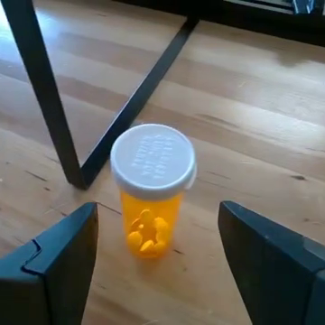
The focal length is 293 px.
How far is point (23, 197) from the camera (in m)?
0.152
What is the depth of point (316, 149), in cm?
17.2
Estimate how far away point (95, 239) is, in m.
0.096
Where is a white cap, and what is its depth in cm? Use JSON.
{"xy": [152, 195], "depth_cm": 8.5}
